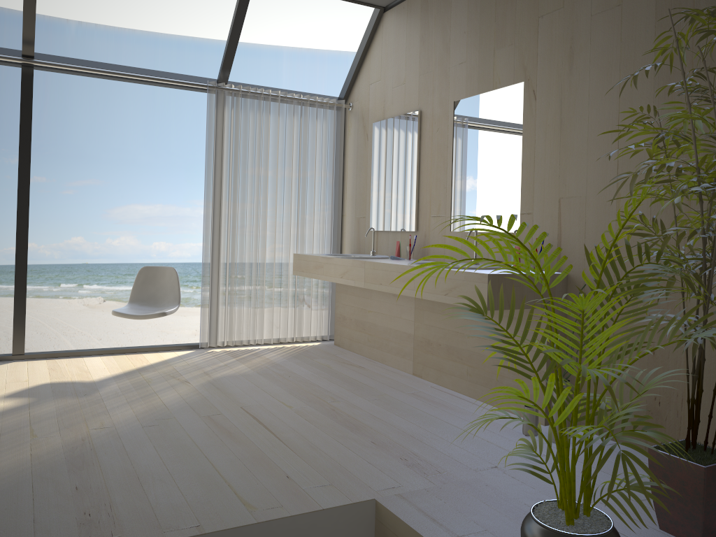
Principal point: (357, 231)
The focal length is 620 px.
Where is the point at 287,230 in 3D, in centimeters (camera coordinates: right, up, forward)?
(-58, 1, 514)

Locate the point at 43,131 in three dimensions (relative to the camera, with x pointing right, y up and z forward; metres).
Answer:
(-6.88, 2.19, 13.51)

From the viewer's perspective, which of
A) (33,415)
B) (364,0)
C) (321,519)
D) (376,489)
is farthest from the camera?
(364,0)

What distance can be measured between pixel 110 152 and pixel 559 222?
12880 mm

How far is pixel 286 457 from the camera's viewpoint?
8.51 ft

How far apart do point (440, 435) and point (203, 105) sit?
13160mm

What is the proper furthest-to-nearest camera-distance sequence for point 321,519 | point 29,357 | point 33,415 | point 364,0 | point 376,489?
1. point 364,0
2. point 29,357
3. point 33,415
4. point 376,489
5. point 321,519

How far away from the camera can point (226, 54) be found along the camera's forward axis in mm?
4779

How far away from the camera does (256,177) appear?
502 cm

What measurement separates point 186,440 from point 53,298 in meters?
12.4

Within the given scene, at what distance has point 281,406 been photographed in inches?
132

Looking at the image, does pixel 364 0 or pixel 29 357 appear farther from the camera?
pixel 364 0

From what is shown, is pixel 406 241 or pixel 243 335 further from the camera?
pixel 243 335

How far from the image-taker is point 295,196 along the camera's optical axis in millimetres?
5165

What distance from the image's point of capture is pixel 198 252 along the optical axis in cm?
1478

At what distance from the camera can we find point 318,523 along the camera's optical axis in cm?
210

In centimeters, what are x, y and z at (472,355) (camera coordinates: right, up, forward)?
(67, -73, 365)

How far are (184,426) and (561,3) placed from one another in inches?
114

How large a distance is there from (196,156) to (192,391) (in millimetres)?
11821

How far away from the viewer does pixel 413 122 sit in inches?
176

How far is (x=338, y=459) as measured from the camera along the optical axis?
8.49 ft

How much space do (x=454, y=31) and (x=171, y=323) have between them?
1214 centimetres

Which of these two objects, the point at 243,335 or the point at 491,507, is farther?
the point at 243,335
